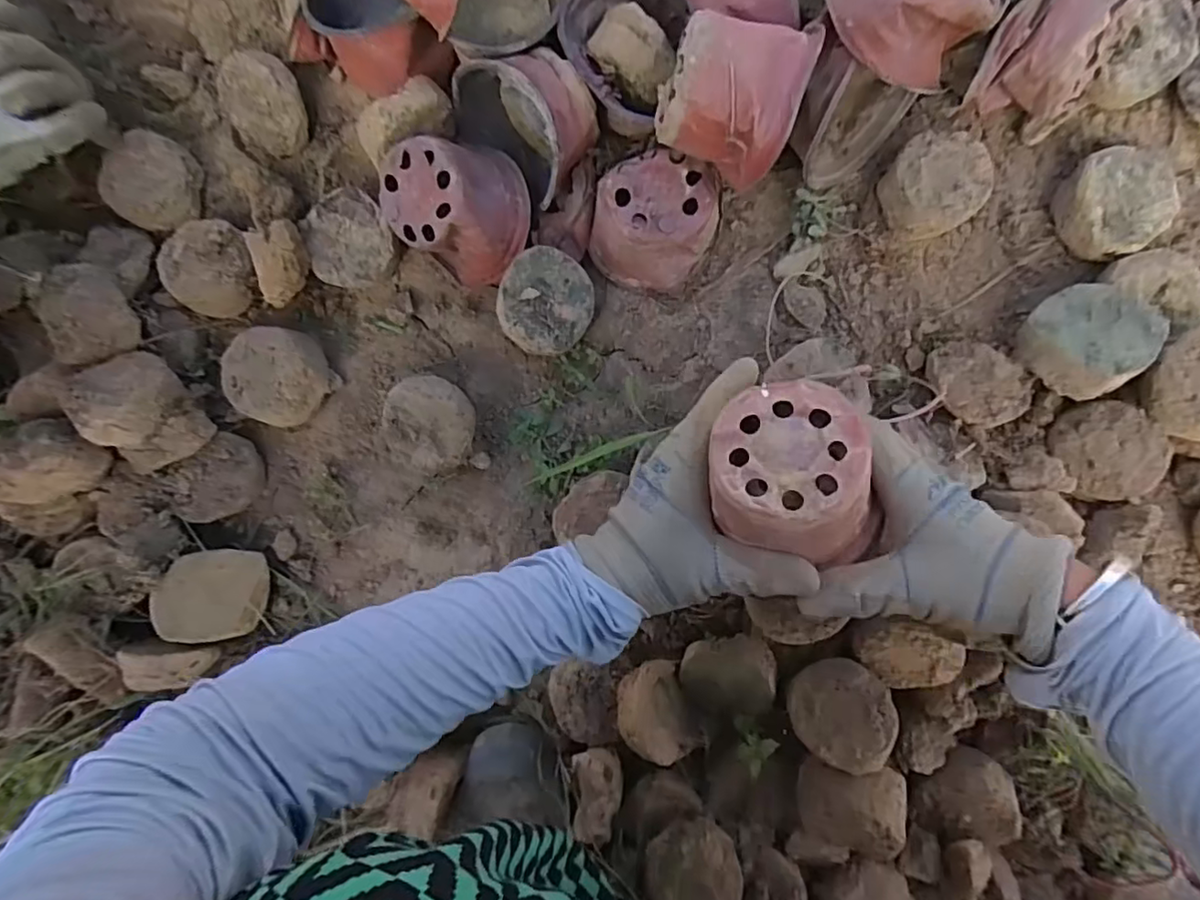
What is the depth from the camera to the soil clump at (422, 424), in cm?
46.4
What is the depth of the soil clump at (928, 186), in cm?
42.6
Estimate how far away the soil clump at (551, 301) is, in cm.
45.0
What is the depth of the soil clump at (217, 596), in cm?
47.7
